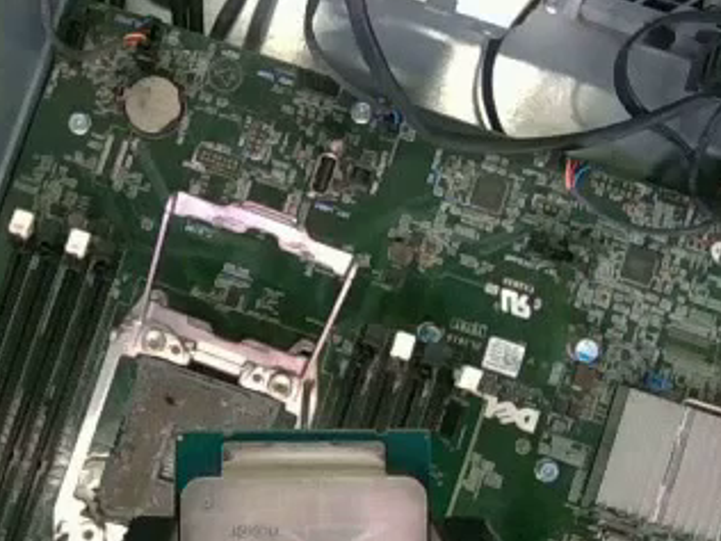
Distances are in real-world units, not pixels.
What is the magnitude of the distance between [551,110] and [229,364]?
0.495ft

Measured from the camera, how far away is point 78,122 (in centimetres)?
31.1

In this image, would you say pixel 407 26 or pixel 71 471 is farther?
pixel 407 26

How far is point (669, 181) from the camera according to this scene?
0.34 metres

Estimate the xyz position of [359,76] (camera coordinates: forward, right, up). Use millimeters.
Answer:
(333, -1, 72)

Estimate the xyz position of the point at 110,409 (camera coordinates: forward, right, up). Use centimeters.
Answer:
(31.2, -8.7, -4.8)

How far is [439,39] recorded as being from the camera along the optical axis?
1.114ft

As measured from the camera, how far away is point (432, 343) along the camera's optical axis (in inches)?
12.11

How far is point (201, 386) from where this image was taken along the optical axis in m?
0.31

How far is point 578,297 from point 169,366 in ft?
0.48

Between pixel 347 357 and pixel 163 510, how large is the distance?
8.2cm

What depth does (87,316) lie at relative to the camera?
308 millimetres

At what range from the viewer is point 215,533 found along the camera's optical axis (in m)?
0.16

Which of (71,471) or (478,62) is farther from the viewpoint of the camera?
(478,62)

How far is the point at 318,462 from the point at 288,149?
0.18 metres

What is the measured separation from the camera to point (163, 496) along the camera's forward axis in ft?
1.02
